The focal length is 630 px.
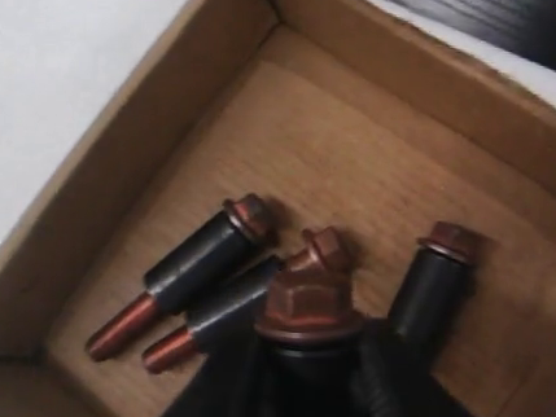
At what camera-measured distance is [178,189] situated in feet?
0.782

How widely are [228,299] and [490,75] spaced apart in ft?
0.355

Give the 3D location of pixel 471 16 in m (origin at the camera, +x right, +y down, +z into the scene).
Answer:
(0.071, -0.071, 0.229)

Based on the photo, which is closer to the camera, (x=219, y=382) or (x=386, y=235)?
(x=219, y=382)

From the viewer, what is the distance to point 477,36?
228 mm

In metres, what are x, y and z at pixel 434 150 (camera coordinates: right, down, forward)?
(0.055, -0.020, 0.221)

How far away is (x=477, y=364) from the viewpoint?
0.206 metres

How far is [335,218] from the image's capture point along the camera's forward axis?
22.5 cm

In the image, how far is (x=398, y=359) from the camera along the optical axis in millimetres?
98

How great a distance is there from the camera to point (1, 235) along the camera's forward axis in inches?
9.90

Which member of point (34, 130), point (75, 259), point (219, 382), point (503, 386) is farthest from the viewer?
point (34, 130)

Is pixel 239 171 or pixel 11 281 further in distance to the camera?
pixel 239 171

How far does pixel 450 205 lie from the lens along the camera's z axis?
21.7 cm

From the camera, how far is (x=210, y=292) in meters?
0.218

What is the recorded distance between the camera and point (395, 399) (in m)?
0.087

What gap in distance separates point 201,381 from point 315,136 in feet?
0.489

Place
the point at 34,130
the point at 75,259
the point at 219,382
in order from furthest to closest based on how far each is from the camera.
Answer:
the point at 34,130
the point at 75,259
the point at 219,382

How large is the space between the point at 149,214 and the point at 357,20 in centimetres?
10.3

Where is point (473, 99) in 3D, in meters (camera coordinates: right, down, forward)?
(0.060, -0.033, 0.190)

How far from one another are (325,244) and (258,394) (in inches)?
4.24

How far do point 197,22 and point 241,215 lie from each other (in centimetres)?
6.5

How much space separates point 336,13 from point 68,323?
0.475 ft

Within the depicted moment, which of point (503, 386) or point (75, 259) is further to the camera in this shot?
point (75, 259)
